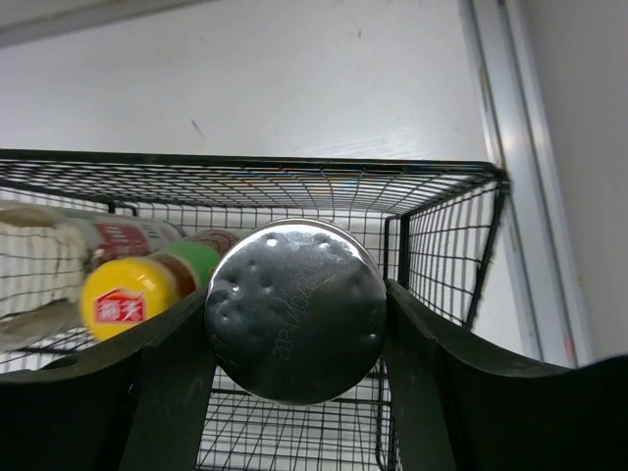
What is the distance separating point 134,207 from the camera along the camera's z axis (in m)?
0.36

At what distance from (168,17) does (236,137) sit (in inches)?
5.45

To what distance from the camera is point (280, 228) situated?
0.386ft

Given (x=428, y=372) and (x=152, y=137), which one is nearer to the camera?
(x=428, y=372)

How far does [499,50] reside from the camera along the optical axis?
1.197 feet

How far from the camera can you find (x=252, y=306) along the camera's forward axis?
0.12 metres

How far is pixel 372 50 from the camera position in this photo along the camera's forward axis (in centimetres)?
35.8

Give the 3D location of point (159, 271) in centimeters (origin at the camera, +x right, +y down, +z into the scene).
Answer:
(-5.8, 1.2, 14.3)

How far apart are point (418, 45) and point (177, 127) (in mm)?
239

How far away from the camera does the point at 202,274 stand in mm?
176

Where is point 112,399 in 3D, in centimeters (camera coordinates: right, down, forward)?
(-3.6, 2.9, 6.8)

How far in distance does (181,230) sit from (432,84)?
0.26 meters

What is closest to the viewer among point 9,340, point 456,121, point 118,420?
point 118,420

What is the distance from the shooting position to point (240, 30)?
36.7 cm

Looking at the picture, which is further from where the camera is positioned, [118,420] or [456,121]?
[456,121]

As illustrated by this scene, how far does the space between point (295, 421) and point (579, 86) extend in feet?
1.31

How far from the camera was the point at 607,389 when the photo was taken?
38 mm
